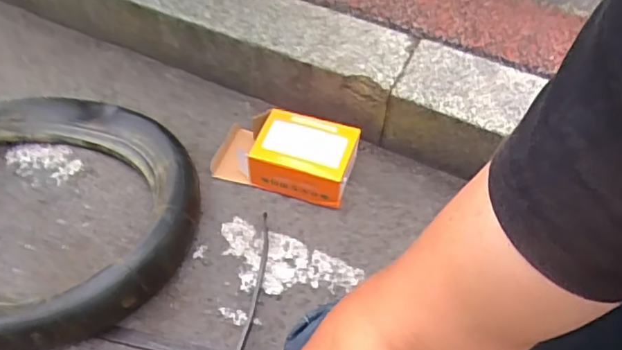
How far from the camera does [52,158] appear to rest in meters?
0.835

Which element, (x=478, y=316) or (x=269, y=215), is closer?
(x=478, y=316)

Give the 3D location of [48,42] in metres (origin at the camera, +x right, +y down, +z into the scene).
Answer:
(-0.496, -0.249, 1.038)

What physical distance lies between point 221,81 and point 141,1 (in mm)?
177

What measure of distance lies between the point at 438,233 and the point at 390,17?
641mm

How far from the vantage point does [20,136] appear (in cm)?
83.1

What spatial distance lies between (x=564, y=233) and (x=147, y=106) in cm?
81.6

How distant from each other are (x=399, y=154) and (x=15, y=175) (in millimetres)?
583

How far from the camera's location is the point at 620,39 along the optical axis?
195 mm

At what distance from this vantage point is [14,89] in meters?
0.936

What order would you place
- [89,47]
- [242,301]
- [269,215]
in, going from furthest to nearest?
1. [89,47]
2. [269,215]
3. [242,301]

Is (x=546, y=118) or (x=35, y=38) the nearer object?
(x=546, y=118)

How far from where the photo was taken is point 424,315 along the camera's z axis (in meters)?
0.260

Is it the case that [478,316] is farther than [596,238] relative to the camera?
Yes

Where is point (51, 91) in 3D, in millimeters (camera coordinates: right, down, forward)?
(-449, -145, 949)

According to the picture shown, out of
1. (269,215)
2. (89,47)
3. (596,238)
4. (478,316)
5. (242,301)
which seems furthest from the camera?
(89,47)

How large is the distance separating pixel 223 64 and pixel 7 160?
36.4 centimetres

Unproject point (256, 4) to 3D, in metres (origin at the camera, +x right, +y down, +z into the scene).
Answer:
(-0.085, -0.264, 0.867)

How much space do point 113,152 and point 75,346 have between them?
305 mm

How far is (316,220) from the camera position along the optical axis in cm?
78.6

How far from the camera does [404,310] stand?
10.48 inches

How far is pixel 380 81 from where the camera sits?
30.53 inches

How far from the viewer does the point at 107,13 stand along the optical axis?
942 millimetres
